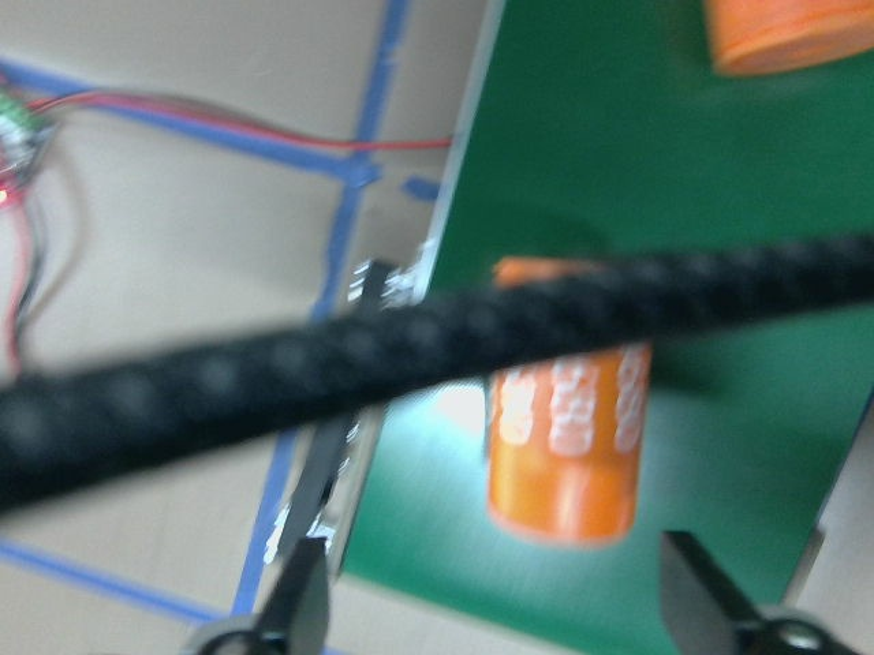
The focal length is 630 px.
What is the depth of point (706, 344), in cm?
20.9
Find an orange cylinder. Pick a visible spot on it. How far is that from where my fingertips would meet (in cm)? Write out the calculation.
Where the fingertips would meet: pixel (489, 557), depth ≈ 16.0 cm
Orange cylinder: pixel (566, 426), depth ≈ 18.4 cm
Forward = object depth − fingertip depth = 18.4 − 16.0 = 2.4 cm
Right of the fingertips ≈ 2.4 cm
Down from the fingertips ≈ -2.9 cm
Distance = √(forward² + right² + down²) = √(2.4² + 2.4² + (-2.9)²) = 4.5 cm
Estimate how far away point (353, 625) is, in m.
0.317
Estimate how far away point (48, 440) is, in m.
0.148
